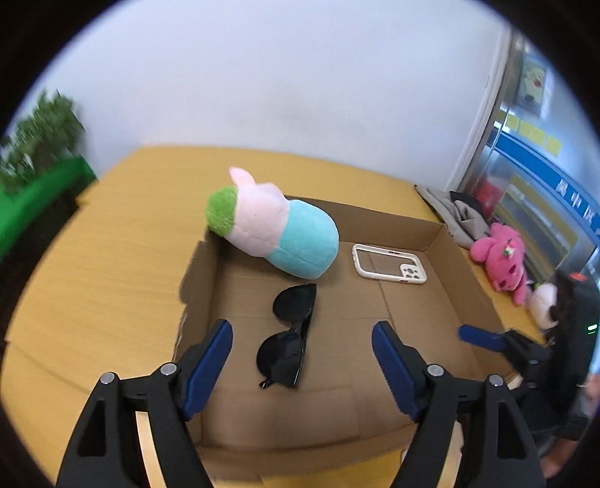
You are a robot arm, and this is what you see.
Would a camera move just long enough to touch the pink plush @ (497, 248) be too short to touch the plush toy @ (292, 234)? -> no
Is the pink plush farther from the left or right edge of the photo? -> left
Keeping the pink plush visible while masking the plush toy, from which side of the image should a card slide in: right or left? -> left
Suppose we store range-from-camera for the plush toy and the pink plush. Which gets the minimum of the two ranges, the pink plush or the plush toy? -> the plush toy
